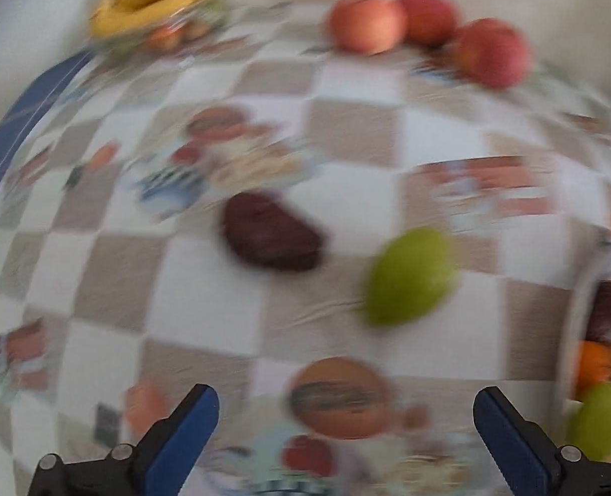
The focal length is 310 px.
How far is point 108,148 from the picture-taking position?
0.698ft

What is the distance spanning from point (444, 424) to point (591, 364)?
0.09 metres

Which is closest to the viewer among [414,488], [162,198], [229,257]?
[414,488]

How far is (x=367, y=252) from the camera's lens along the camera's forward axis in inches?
6.38

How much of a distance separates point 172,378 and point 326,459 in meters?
0.09

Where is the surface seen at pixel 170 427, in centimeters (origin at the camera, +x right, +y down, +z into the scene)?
(-4.2, 5.0, 7.3)

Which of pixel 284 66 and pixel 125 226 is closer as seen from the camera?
pixel 125 226

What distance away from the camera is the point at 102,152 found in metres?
0.21

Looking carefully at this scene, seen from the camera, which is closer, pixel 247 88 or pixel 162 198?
pixel 162 198

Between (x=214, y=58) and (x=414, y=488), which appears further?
(x=214, y=58)

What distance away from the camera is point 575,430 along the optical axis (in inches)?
3.15

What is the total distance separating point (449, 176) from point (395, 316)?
0.11 meters

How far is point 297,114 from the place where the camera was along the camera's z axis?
206 mm

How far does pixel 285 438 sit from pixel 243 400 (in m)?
0.03

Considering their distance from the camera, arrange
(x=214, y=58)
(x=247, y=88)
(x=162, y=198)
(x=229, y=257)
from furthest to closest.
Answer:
(x=214, y=58) > (x=247, y=88) > (x=162, y=198) > (x=229, y=257)

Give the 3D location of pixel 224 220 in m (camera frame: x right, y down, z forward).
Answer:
(-0.038, -0.014, 0.142)

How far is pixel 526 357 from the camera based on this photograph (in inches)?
5.16

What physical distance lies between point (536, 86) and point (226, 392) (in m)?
0.42

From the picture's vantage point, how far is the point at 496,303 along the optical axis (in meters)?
0.15

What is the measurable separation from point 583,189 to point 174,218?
1.002ft

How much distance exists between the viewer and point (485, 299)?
0.484 ft

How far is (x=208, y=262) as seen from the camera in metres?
0.16

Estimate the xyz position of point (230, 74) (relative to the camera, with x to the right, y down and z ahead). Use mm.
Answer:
(-69, -155, 237)
